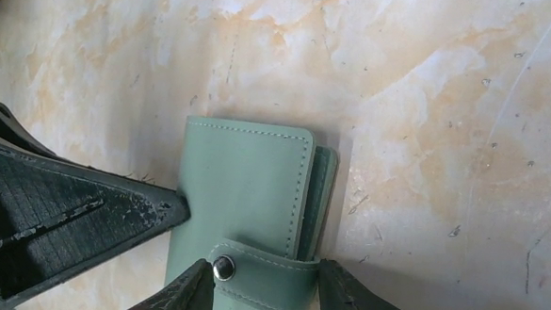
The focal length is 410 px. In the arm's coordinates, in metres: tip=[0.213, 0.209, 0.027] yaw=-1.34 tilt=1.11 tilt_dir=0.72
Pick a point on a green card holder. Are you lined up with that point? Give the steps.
Green card holder: pixel (254, 171)
Going straight down, the gripper lands at: (270, 266)
Gap right in the picture: about -0.008 m
Gap up in the picture: about 0.036 m
Picture right, in the arm's axes = (cos(yaw), sin(yaw)) = (cos(-1.34), sin(-1.34)) = (0.229, -0.973)
Picture up, in the arm's axes = (-sin(yaw), cos(yaw)) = (0.973, 0.229)
Move = gap right * picture right + gap up * picture up = -0.008 * (0.229, -0.973) + 0.036 * (0.973, 0.229) = (0.033, 0.016) m
New position = tip + move = (0.213, 0.209) + (0.033, 0.016) = (0.246, 0.225) m
Distance to move = sqrt(0.033^2 + 0.016^2) = 0.037 m
Lined up (within 0.02 m)? 0.037 >= 0.02, so no
